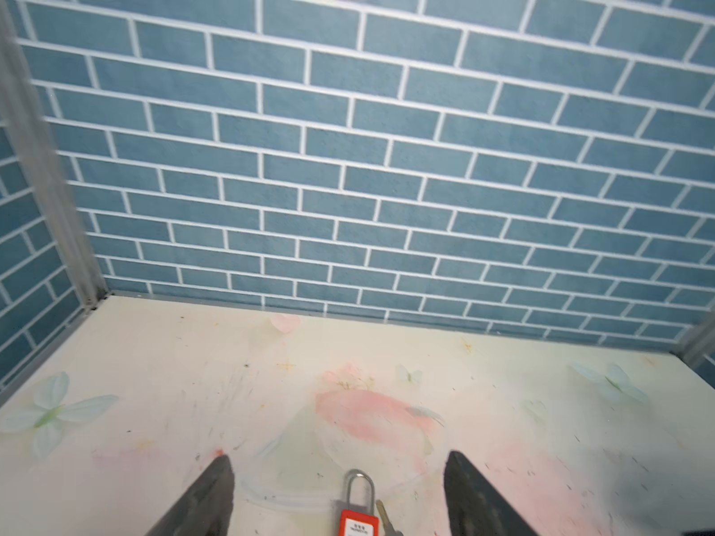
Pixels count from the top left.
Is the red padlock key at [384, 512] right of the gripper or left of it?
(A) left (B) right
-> B
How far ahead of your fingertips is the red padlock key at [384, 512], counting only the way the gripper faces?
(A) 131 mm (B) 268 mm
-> A
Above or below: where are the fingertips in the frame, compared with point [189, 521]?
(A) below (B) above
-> B
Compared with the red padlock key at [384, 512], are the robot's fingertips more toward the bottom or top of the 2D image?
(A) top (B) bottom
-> A
